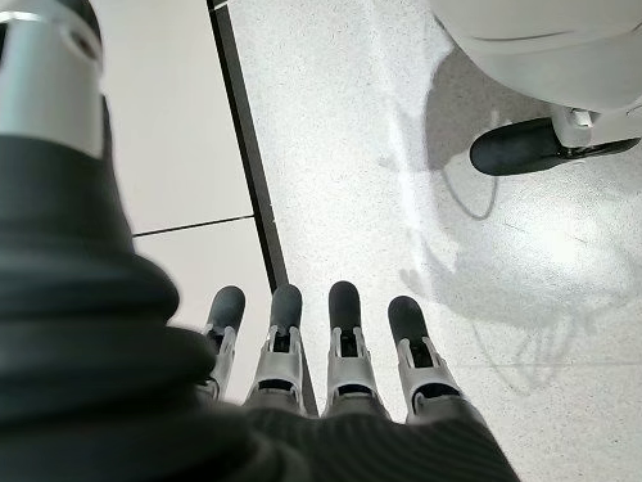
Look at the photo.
How far would I have to move to get from pixel (543, 205) to pixel (598, 472) in a straight line (millimeters)?
366 mm
What depth would a depth sensor at the camera report for pixel (337, 55) (millimeters)?
643 mm
I need to know: is pixel (415, 234) over 1300 mm from the camera? Yes or no?
no
please estimate depth for pixel (543, 205)
I need it in millimeters.
562 mm
Camera-to-pixel (605, 215) range (millimeters)?
543 mm
Distance from pixel (466, 147) to pixel (415, 234) (millimeters)?
147 mm
How far is pixel (605, 215) to pixel (202, 140) (millimeters)?
541 mm
Work out how far pixel (202, 140) is from the camera's viewpoint. I need it in millimeters.
564 mm
